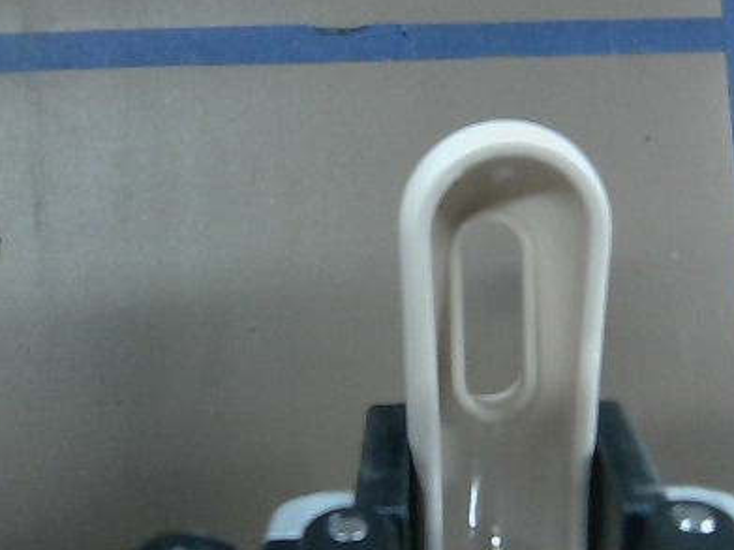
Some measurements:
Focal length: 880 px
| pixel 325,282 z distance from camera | 228 mm |
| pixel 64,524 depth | 225 mm |
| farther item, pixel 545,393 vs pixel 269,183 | pixel 269,183 |
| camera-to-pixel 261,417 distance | 227 mm |
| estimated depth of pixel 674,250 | 231 mm |
